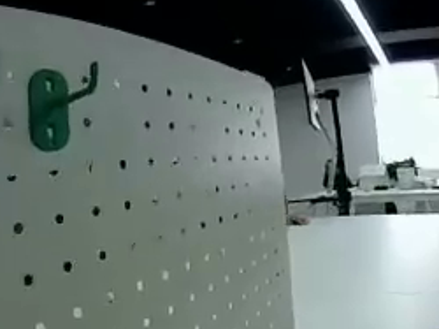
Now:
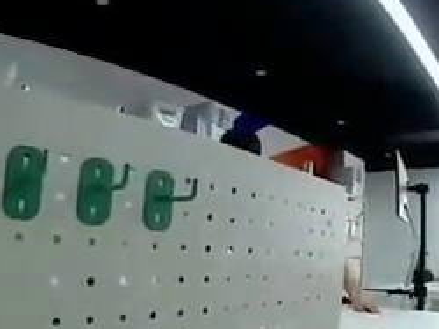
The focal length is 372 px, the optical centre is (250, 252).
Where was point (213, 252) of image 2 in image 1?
[129, 169]
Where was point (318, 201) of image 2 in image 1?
[242, 95]
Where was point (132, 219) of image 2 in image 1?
[17, 142]
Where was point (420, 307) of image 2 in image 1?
[345, 212]
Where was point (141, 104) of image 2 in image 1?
hidden
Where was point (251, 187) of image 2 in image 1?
[166, 82]
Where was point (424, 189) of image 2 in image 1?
[334, 94]
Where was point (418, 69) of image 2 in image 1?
out of view
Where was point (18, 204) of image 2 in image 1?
out of view
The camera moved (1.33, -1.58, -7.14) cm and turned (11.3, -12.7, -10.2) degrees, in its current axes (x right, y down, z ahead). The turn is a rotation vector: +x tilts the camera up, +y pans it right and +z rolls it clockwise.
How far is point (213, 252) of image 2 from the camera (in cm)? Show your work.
Same point in image 1: (129, 169)
Lens distortion: too large to triangulate
Depth: about 31.0 cm
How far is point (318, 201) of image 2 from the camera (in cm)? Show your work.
Same point in image 1: (242, 95)
Lens distortion: too large to triangulate
Depth: about 43.3 cm
